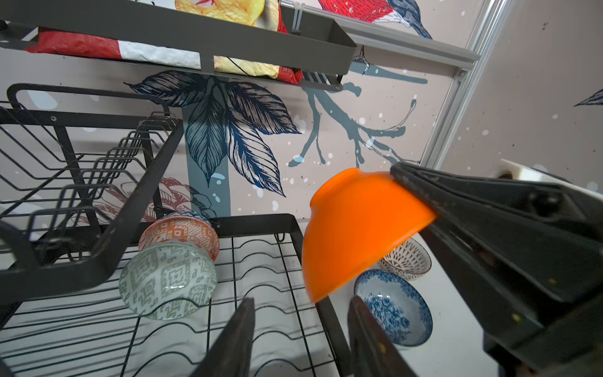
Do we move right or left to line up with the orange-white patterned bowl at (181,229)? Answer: Easy: left.
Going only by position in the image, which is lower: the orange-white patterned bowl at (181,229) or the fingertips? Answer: In the image, the fingertips appear lower than the orange-white patterned bowl at (181,229).
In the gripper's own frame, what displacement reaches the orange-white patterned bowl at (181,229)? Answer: It's 178 mm to the left, 115 mm down and 200 mm forward in the gripper's frame.
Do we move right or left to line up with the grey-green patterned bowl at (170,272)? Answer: Easy: left.
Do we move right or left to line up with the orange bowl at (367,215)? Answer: Easy: right.
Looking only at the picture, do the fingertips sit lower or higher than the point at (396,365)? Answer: In the picture, the fingertips appear higher than the point at (396,365).
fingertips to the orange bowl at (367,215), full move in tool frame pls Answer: Using the gripper's own axes, the move from the fingertips to the orange bowl at (367,215) is 37 mm to the right, 24 mm up and 32 mm forward.
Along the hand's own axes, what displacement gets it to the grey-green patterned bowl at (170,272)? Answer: The TCP reaches the grey-green patterned bowl at (170,272) after a tool-frame translation of 202 mm to the left, 179 mm down and 182 mm forward.
